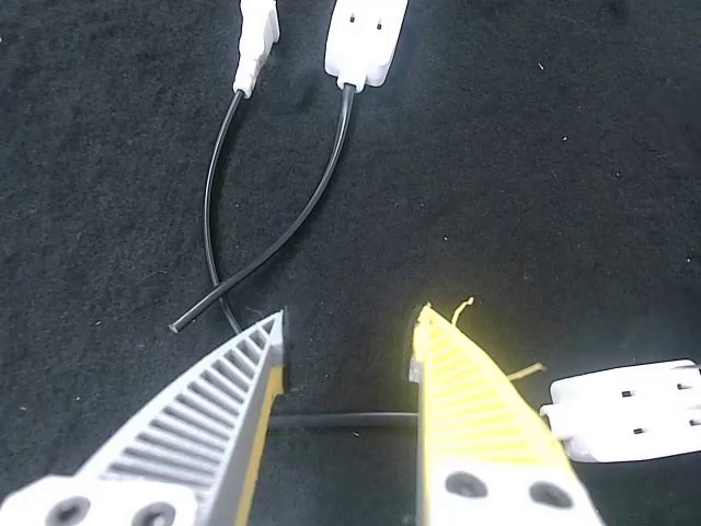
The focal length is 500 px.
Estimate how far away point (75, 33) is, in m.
0.239
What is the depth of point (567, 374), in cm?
18.8
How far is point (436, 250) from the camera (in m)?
0.206
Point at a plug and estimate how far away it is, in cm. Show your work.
Position in the image: (366, 26)
Edge pixels: (329, 34), (394, 48)
Apparent size = √((394 − 329)² + (48 − 34)²) = 66 px
Actual size ≈ 3.1 cm
Distance = focal length × actual size / apparent size = 500 × 3.1 / 66 = 23.5 cm
